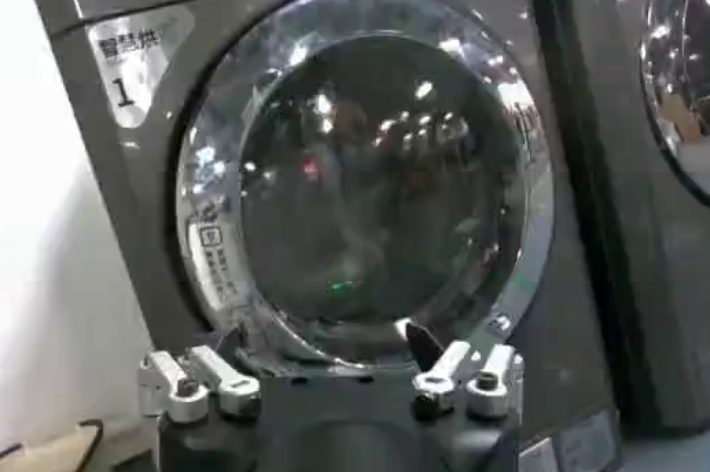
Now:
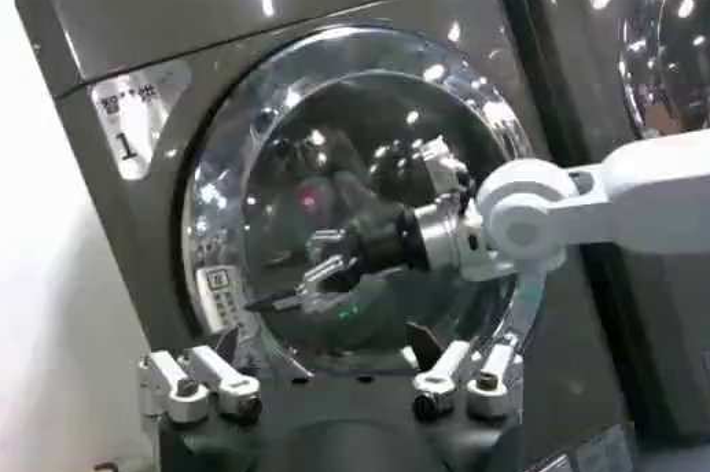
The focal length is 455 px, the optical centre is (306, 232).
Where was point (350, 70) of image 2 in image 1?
[361, 30]
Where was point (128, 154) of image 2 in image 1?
[124, 101]
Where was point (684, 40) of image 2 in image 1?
[709, 30]
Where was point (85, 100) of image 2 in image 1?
[83, 41]
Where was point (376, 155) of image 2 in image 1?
[383, 127]
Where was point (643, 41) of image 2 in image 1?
[667, 28]
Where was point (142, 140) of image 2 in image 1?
[139, 88]
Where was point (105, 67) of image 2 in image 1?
[104, 8]
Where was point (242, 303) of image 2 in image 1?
[234, 264]
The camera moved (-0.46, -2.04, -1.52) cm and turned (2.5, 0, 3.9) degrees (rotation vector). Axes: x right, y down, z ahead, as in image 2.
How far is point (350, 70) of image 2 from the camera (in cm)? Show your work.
Same point in image 1: (361, 30)
Lens distortion: small
Without the rotation = (361, 30) rotated by (-2.5, 0, -3.9) degrees = (347, 50)
Parallax in y = 50 - 70 = -20 px
Pixels from centre = 50 - 232 = -182 px
Depth = (focal length * move down - pixels from centre * move ahead) / parallax = (455 * (-2.04) - (-182) * (-1.52)) / (-20) = (-928.2 - 276.64) / (-20) = -1204.84 / (-20) = 60.2 cm
